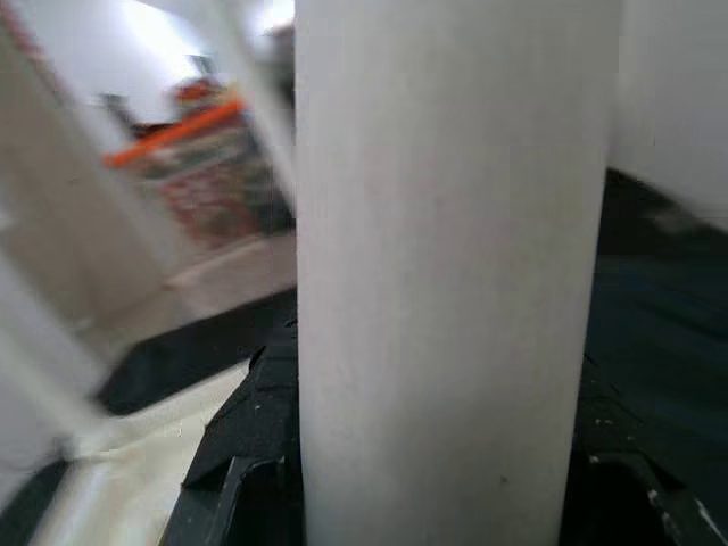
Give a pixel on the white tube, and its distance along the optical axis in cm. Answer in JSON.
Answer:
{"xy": [455, 273], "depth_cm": 5.2}

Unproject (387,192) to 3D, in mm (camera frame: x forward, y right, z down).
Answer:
(53, 2, -9)

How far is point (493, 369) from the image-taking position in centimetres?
5.3

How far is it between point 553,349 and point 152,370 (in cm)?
81.4

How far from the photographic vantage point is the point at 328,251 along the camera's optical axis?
0.06 metres

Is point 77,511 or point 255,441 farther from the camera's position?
point 77,511

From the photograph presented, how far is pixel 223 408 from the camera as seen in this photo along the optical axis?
0.220ft

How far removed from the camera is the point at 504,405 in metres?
0.05

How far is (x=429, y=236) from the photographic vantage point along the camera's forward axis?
5.2 centimetres

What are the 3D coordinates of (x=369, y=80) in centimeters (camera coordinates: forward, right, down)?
(5.2, 0.0, -2.1)

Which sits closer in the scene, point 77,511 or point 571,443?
point 571,443

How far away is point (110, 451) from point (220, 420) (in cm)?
53.9

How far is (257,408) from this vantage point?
6.6 centimetres

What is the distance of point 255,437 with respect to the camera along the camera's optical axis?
0.06 m

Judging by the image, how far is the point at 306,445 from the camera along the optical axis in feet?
0.20

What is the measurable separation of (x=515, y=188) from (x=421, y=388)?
0.03m
